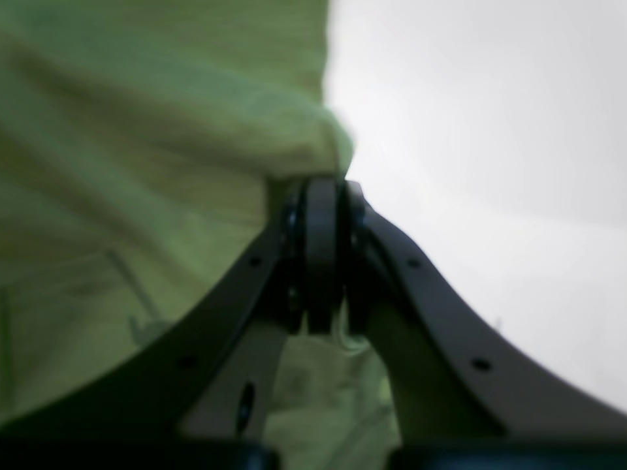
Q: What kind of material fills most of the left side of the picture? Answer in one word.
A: Fabric
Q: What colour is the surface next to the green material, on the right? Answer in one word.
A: White
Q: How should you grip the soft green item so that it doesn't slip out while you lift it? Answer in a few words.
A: Pinch a fold firmly
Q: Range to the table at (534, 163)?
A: ~17.2 cm
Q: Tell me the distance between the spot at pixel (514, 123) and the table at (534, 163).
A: ~2.3 cm
